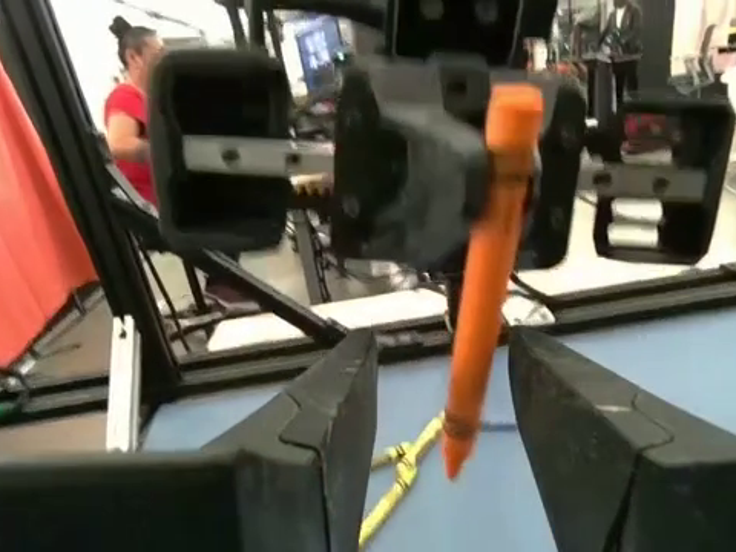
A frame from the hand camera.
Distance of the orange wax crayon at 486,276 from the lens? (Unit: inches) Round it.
4in
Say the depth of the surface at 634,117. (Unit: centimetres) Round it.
16cm
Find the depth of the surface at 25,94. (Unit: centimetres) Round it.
46cm
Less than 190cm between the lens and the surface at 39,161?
nope
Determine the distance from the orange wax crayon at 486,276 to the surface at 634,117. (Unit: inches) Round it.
4in
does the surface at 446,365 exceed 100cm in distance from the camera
nope
